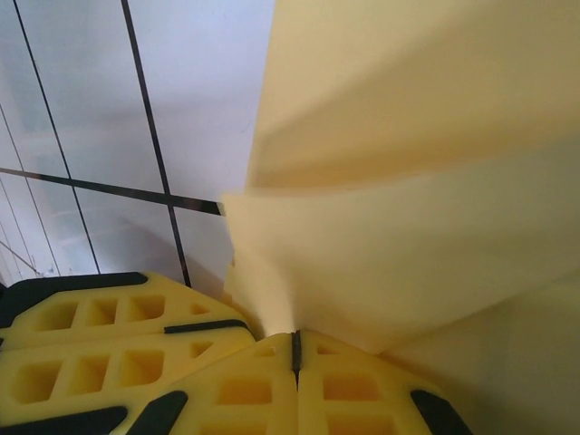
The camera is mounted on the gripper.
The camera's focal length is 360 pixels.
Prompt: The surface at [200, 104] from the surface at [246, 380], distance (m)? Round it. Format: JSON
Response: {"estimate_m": 0.07}

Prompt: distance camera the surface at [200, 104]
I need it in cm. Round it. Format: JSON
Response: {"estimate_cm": 9}

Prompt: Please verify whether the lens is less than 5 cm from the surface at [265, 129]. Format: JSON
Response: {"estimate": false}

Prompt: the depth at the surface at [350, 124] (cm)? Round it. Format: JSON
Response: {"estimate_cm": 7}

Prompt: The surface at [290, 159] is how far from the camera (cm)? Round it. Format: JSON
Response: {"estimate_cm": 8}

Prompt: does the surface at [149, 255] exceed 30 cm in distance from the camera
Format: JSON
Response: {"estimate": false}

